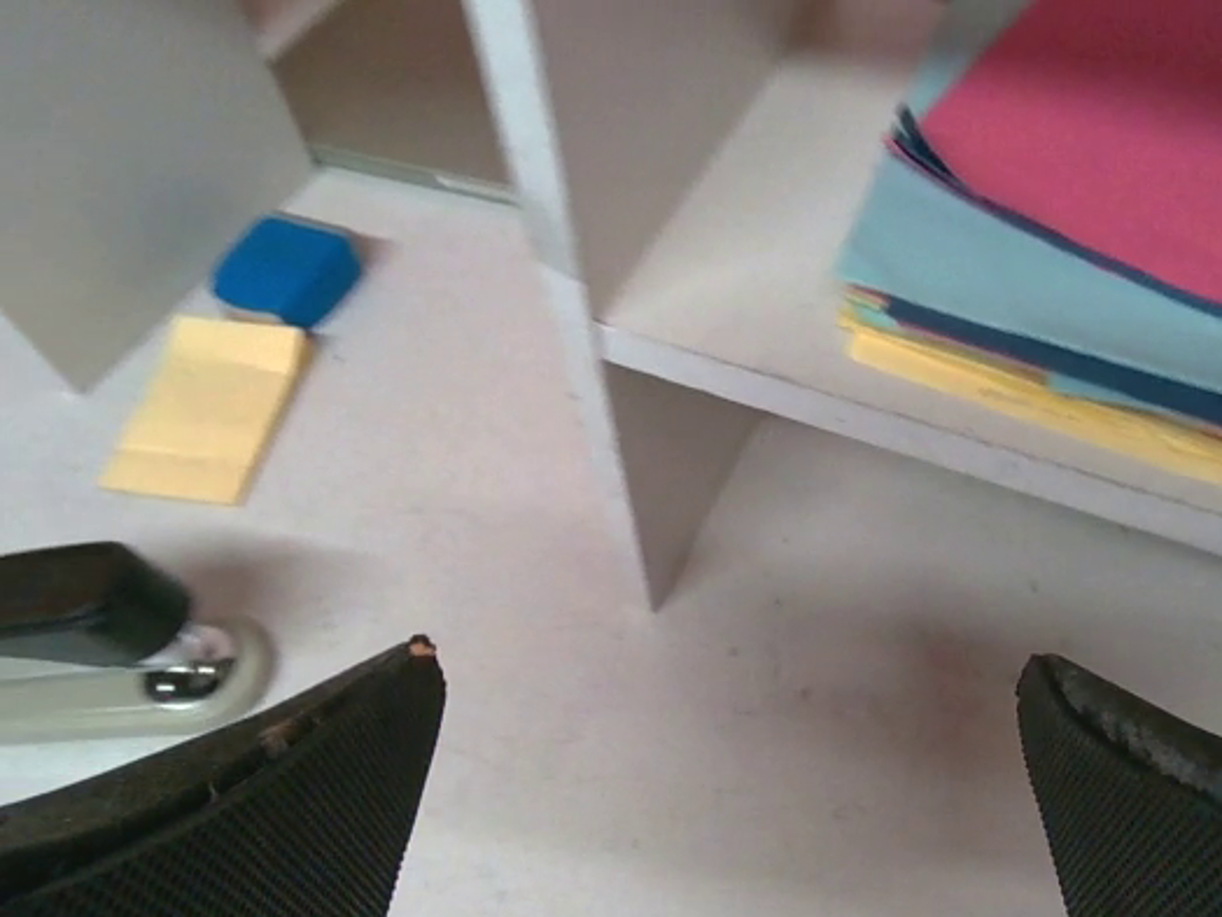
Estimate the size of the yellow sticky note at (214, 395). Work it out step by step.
Physical size ≈ 7.3 cm
Edge pixels: (168, 496), (249, 322)
Size in the image = √((249 − 168)² + (496 − 322)²) = 192 px
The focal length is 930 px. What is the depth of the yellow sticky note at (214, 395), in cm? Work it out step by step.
Distance from the camera = focal length × physical size / size in the image = 930 × 7.3 / 192 = 35.4 cm
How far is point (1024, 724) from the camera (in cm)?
15.0
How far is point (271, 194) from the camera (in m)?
0.403
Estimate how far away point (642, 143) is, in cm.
18.4
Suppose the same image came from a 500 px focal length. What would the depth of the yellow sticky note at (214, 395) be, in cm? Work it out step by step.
Distance from the camera = focal length × physical size / size in the image = 500 × 7.3 / 192 = 19.0 cm
